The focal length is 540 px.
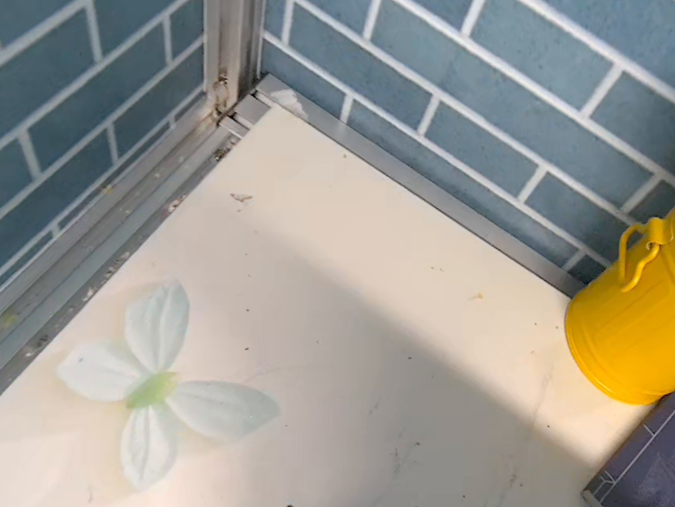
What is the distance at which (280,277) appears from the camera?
0.36 metres

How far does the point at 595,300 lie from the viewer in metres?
0.36

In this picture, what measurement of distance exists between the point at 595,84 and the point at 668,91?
0.04 metres

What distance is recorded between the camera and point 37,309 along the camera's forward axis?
0.35m

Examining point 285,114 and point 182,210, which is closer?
point 182,210

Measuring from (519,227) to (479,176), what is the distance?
52mm

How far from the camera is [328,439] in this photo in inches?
12.38

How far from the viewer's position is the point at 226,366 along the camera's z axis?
12.84 inches

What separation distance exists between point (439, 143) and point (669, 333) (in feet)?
0.70

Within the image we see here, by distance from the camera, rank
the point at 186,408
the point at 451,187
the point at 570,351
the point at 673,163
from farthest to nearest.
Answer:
the point at 451,187 > the point at 570,351 > the point at 673,163 > the point at 186,408

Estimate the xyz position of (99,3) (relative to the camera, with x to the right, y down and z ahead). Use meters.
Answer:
(-0.134, -0.130, 0.338)

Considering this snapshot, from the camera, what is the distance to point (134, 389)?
310 mm

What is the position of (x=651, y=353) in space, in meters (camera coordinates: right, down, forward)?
(0.201, 0.060, 0.330)

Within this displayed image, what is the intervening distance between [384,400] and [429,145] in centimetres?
20.5

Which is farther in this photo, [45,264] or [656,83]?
[45,264]

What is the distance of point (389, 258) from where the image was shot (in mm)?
390

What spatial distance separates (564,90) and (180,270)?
0.27 m

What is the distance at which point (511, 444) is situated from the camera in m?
0.34

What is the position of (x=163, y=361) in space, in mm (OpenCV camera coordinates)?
(-101, 60, 322)

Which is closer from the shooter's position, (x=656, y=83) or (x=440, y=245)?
(x=656, y=83)

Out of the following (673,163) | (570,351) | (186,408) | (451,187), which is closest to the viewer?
(186,408)

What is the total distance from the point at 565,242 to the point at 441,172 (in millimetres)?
113

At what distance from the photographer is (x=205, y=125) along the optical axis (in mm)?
456
